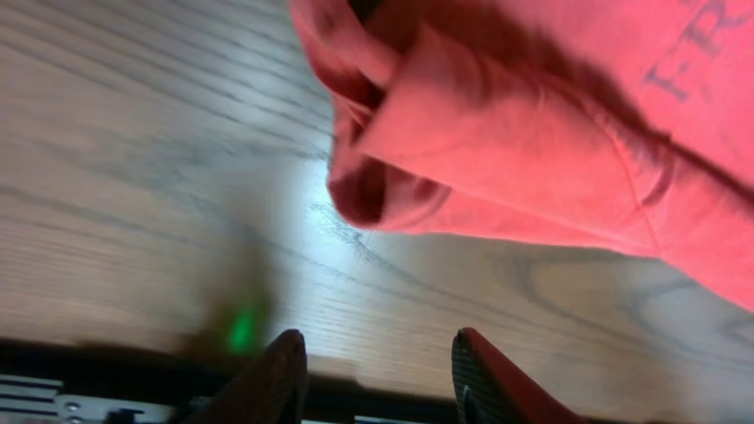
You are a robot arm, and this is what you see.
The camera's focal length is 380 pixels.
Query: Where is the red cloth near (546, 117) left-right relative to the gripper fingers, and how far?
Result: right: 0.063 m
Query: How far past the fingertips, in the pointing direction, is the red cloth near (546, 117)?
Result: around 0.073 m
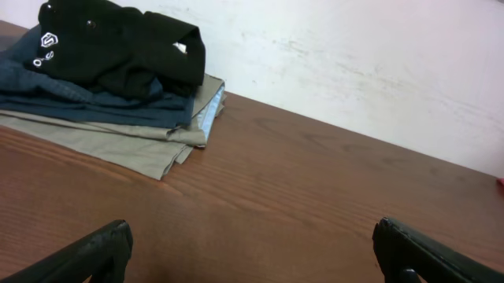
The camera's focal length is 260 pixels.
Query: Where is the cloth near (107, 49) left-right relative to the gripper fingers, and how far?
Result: left: 0.202 m
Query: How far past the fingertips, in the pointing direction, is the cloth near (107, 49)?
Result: around 0.297 m
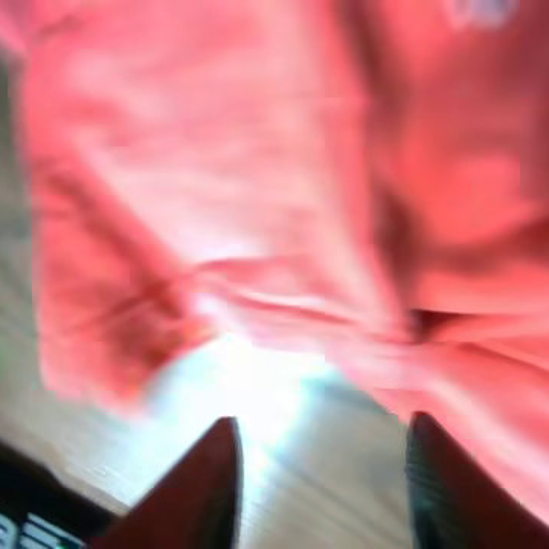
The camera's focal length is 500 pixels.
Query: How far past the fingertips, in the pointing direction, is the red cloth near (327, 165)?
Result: around 0.087 m
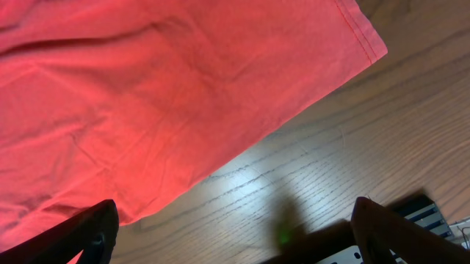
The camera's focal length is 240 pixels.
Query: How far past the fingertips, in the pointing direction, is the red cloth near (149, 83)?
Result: around 0.216 m
